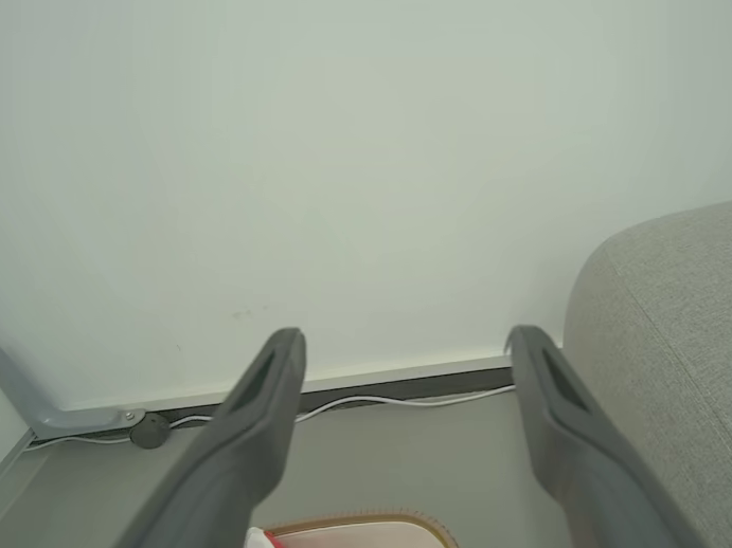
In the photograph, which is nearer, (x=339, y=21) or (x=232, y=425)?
(x=232, y=425)

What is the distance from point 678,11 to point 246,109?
1.584 ft

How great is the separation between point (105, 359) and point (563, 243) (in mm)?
697

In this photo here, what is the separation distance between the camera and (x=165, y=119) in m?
0.642

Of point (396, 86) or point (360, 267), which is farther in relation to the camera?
point (360, 267)

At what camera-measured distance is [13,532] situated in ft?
2.426

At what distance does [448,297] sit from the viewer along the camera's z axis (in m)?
0.728

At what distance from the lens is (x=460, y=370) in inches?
30.06

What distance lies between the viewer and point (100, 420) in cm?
83.4

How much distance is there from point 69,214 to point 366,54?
441mm

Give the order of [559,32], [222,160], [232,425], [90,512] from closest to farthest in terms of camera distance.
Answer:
1. [232,425]
2. [559,32]
3. [222,160]
4. [90,512]

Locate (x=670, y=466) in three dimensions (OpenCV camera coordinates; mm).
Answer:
(186, 117, 303)

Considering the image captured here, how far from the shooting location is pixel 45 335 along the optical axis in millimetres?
805

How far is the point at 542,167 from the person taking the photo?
2.076 ft

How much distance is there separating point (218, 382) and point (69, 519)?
27.9 centimetres

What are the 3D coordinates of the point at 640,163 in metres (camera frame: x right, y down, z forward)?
(0.330, -0.133, 0.619)

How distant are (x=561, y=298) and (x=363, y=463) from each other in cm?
35.6

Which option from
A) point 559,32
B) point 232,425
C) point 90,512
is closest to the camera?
point 232,425

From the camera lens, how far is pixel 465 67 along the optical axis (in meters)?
0.589

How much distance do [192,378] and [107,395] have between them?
0.152 metres

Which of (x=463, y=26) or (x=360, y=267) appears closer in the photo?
(x=463, y=26)

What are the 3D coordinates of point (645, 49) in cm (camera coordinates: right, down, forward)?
(30.4, -24.4, 56.1)

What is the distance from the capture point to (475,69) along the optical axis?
589mm
